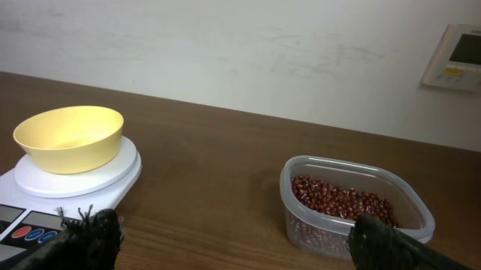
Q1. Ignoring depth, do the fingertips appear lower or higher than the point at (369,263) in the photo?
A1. Higher

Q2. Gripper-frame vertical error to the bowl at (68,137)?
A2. Down: 3.2 inches

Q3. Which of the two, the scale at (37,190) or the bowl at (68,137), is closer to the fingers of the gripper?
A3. The scale

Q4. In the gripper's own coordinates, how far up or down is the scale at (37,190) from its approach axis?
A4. Down: 4.1 inches

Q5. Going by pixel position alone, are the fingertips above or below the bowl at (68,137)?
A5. Below

